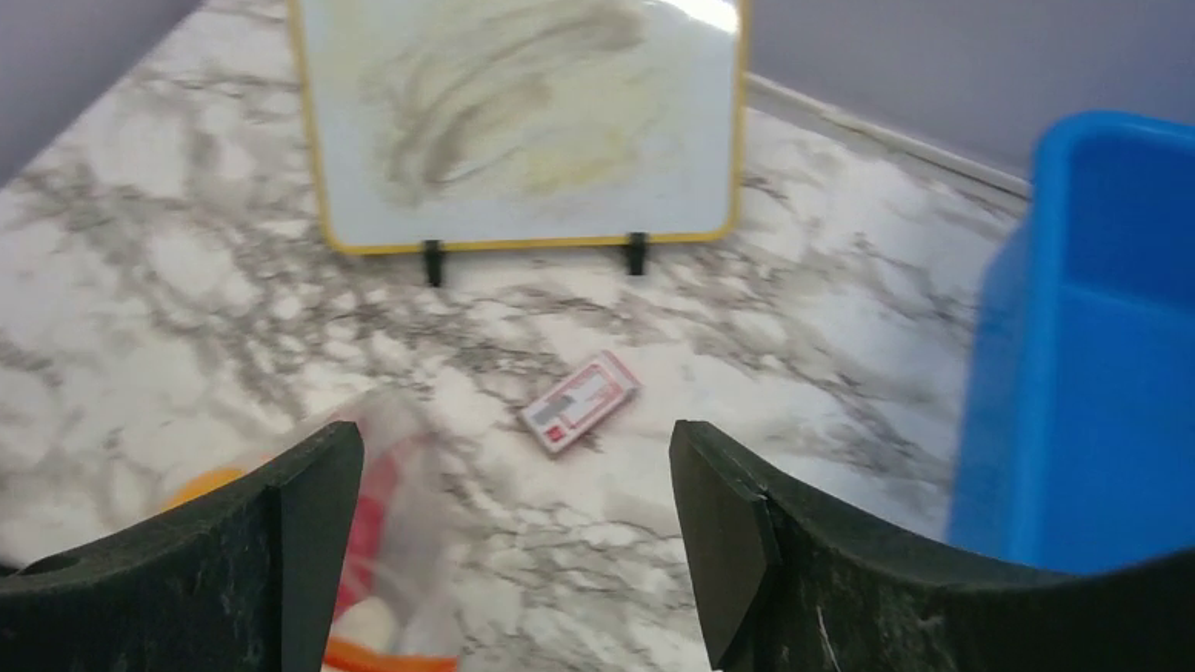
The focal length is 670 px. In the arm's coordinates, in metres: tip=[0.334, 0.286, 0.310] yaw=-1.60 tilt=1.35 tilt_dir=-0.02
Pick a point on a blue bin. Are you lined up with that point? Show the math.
Blue bin: pixel (1074, 479)
Where the gripper would land if it went straight down: (558, 598)
Offset right in the picture ≈ 0.330 m
Offset up in the picture ≈ 0.066 m
Picture right, in the arm's axes = (cos(yaw), sin(yaw)) = (cos(-1.60), sin(-1.60)) = (-0.029, -1.000)
Picture up, in the arm's axes = (-sin(yaw), cos(yaw)) = (1.000, -0.029)
Move = offset right × picture right + offset up × picture up = 0.330 × (-0.029, -1.000) + 0.066 × (1.000, -0.029) = (0.056, -0.332) m
New position = tip + move = (0.334, 0.286) + (0.056, -0.332) = (0.390, -0.046) m
Distance to move = √(0.056² + (-0.332)²) = 0.337 m
Lined up (within 0.02 m)? 0.337 ≥ 0.02, so no
